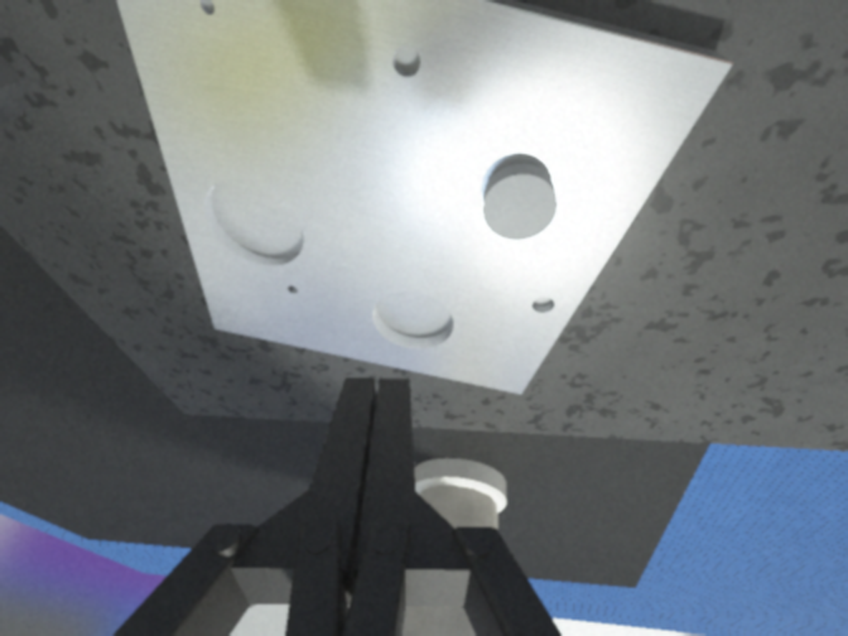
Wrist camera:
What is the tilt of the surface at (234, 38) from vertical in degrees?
90

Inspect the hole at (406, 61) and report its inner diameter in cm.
1

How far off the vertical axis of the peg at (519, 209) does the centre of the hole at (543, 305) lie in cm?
6

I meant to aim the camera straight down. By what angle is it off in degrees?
46

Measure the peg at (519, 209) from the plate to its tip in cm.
1

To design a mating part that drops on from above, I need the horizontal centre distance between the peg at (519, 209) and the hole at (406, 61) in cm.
6

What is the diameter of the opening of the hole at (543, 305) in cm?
1

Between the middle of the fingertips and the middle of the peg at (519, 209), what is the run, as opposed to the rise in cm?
4

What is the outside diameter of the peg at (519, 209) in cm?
3

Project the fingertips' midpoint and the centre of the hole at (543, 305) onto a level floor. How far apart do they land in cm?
8

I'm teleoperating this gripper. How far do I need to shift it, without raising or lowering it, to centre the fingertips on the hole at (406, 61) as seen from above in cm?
5

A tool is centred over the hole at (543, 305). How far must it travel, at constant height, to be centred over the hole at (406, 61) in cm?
12

